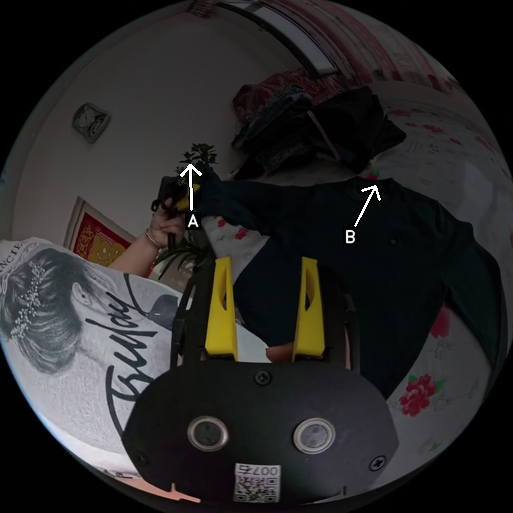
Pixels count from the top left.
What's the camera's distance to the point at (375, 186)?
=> 12.1 inches
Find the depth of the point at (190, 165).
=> 30.0 inches
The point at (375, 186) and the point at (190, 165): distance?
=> 37.4 inches
